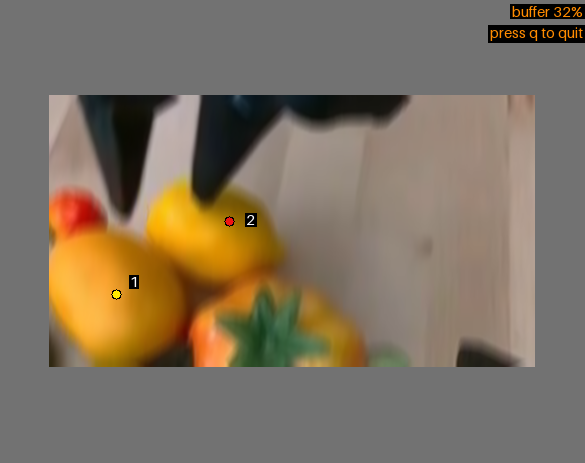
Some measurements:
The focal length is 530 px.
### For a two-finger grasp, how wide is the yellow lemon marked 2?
6.8 centimeters

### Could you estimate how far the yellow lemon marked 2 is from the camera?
25.7 centimeters

